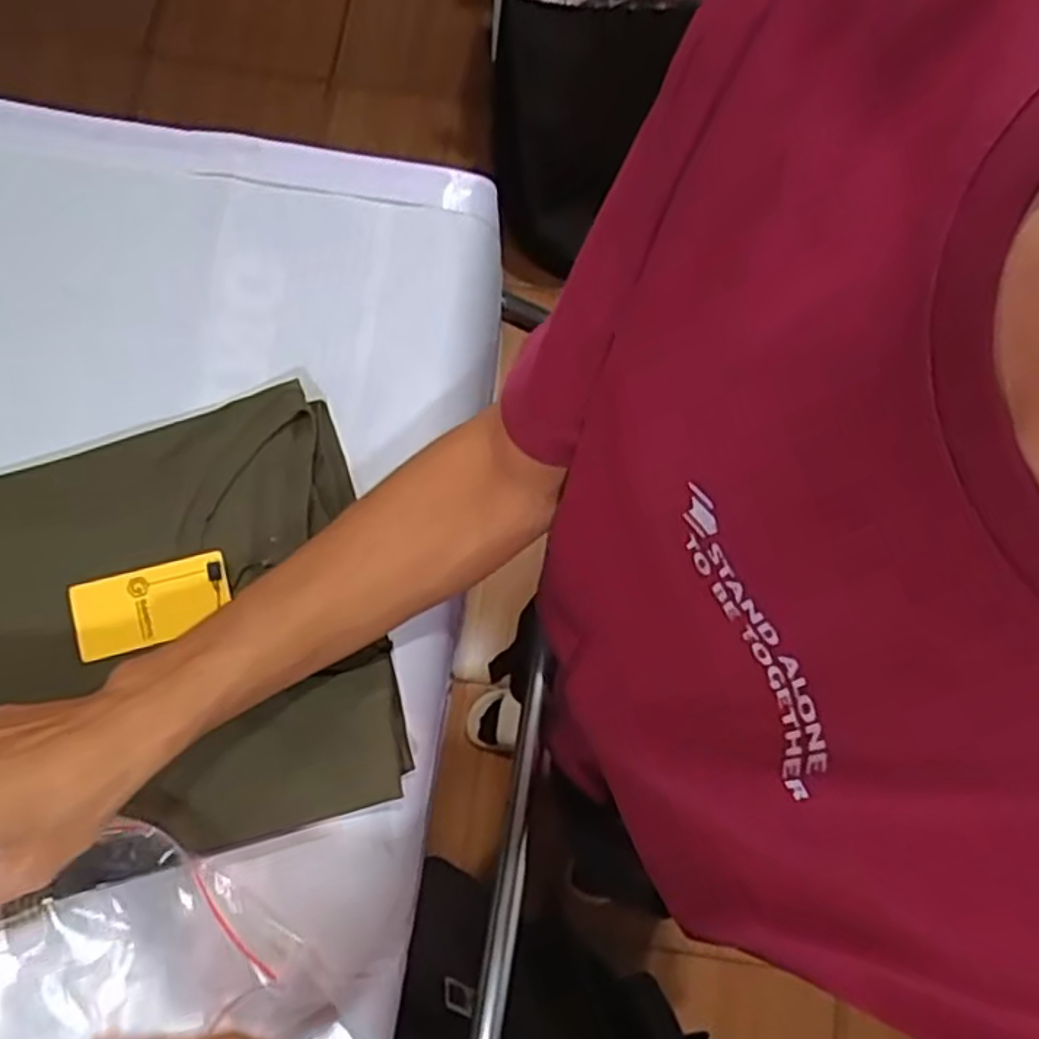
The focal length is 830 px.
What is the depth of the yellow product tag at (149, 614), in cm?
48.1
